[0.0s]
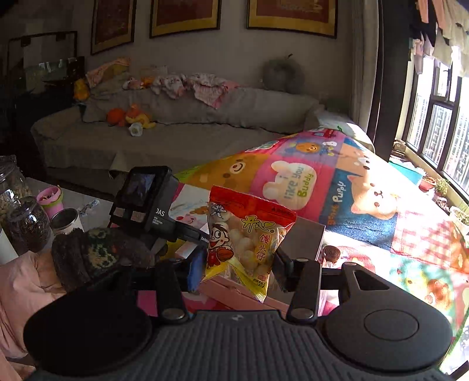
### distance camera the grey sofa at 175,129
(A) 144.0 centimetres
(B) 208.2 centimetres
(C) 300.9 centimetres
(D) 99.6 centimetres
(A)

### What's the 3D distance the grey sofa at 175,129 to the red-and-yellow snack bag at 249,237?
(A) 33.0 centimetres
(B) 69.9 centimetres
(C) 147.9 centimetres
(C)

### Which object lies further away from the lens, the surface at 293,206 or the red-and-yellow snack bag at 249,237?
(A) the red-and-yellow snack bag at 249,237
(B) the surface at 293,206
(B)

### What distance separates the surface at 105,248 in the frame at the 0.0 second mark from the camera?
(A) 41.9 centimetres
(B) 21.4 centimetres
(B)

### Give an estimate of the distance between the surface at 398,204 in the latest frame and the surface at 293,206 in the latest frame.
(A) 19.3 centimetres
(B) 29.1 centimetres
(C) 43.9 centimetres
(B)

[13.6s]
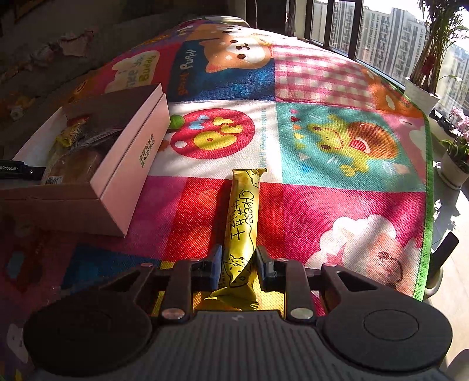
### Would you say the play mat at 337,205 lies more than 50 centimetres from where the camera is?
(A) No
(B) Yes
(A)

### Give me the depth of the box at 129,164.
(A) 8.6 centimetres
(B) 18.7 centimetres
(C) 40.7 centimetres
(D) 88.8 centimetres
(B)

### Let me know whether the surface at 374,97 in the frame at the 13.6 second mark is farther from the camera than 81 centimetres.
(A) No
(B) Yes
(A)

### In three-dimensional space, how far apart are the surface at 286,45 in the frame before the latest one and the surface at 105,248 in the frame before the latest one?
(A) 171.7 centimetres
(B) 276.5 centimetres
(A)

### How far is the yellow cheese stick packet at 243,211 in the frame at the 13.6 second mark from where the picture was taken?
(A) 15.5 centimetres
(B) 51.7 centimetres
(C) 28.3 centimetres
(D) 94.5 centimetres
(A)

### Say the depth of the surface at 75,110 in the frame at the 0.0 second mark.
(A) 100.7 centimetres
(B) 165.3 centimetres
(B)

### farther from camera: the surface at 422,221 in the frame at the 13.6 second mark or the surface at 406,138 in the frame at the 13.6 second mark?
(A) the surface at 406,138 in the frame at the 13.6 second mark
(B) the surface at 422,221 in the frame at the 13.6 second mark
(A)

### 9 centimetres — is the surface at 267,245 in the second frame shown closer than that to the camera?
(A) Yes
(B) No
(B)

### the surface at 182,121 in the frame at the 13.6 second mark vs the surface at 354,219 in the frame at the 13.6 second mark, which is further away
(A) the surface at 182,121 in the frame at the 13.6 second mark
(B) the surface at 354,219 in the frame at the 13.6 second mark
(A)

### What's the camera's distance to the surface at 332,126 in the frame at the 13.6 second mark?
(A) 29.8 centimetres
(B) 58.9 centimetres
(A)

